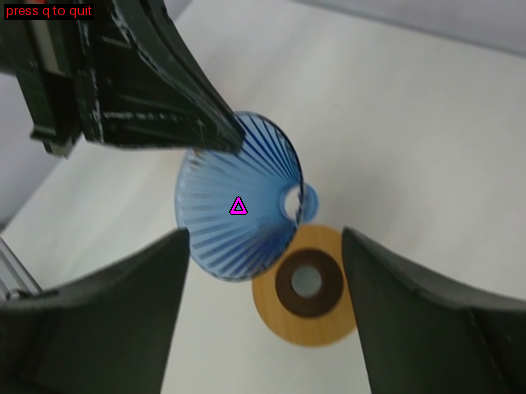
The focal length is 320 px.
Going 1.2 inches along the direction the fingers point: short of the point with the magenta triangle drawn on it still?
yep
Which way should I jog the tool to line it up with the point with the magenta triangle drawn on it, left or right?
left
